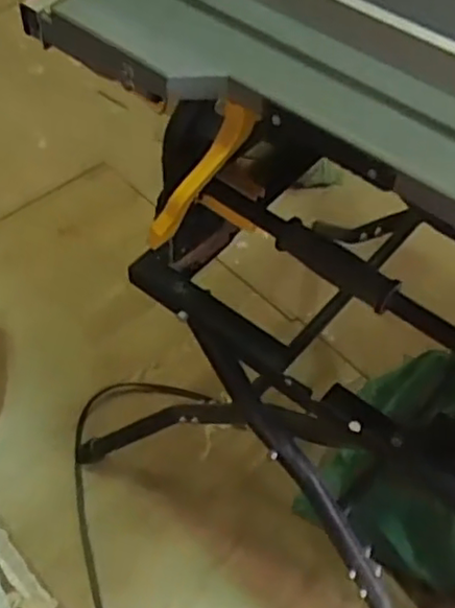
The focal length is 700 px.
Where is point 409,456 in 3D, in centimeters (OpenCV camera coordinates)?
(17.5, 14.6, 67.6)

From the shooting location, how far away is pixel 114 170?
5.343 ft

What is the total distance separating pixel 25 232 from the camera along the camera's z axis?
4.877ft

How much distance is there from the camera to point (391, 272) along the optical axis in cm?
129.6

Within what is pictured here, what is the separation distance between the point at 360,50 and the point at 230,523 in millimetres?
867

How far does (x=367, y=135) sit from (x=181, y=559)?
0.851 meters

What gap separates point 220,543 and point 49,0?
0.876 meters

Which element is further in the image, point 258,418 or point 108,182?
point 108,182

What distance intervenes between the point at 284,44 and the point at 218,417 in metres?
0.585

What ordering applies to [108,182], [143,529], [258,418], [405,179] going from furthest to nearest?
[108,182], [143,529], [258,418], [405,179]

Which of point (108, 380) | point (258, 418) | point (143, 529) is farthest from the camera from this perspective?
point (108, 380)

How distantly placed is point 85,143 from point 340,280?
1.160 m

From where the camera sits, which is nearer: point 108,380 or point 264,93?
point 264,93

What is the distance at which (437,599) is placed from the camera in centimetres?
112.1

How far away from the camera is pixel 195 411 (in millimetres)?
1061

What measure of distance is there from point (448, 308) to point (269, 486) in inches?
18.88

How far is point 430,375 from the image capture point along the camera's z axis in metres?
1.082

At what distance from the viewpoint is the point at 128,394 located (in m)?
1.325

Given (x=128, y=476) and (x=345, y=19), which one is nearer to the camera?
(x=345, y=19)

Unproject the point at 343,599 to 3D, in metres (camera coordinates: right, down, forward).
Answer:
(0.190, 0.482, 1.135)

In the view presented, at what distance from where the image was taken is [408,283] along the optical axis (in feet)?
4.274

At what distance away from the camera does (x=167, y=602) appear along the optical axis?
1.105 metres

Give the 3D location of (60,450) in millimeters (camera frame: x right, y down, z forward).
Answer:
(-315, 276, 1285)
